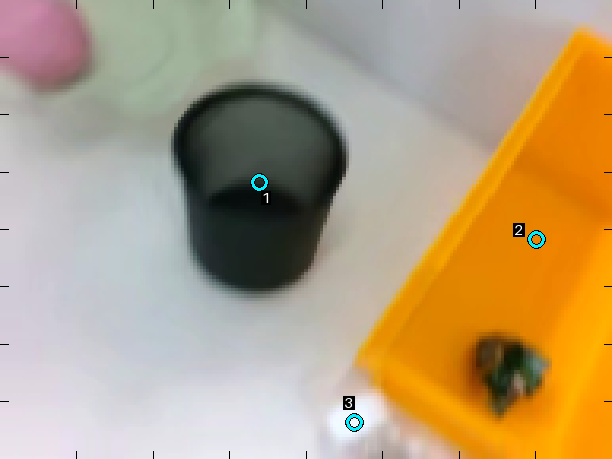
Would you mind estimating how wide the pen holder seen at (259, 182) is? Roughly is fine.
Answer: 79mm
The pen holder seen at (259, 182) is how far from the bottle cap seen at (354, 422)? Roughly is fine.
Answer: 157mm
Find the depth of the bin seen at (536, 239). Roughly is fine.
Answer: 403mm
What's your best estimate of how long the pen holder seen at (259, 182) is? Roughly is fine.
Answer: 115mm
